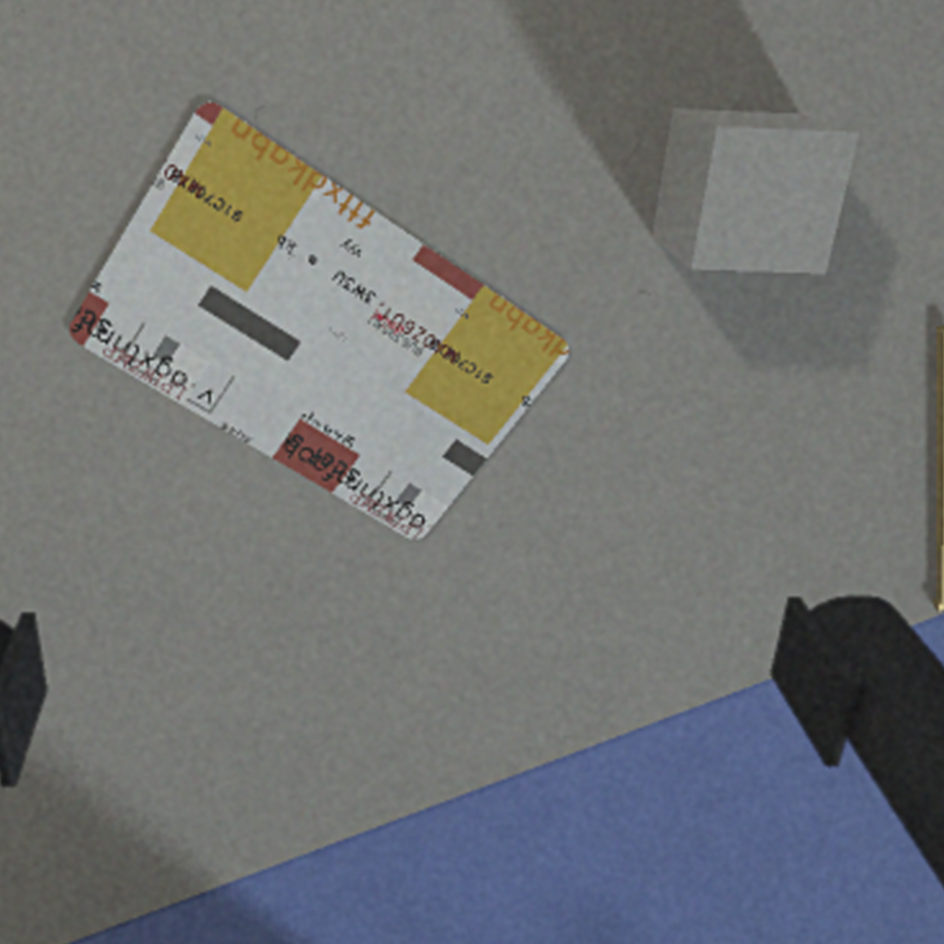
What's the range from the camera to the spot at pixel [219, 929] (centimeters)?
28.1 centimeters.
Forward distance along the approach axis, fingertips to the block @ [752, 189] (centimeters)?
8.6 centimeters.
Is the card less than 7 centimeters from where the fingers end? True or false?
False.
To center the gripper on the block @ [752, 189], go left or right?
Right.
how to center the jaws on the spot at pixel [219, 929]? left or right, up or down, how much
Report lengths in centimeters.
3.8 centimeters to the left, 17.3 centimeters down.
